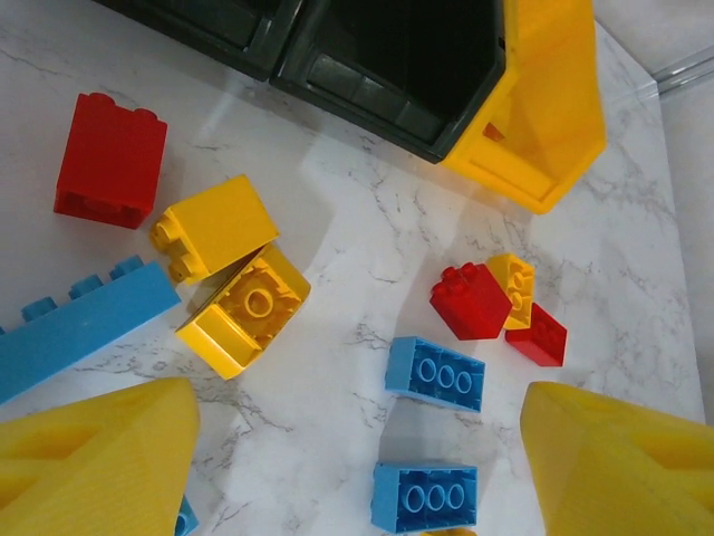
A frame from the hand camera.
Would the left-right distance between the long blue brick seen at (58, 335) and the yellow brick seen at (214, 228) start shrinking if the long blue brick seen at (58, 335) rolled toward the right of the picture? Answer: Yes
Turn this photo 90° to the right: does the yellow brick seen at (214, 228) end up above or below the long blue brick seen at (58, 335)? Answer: Below
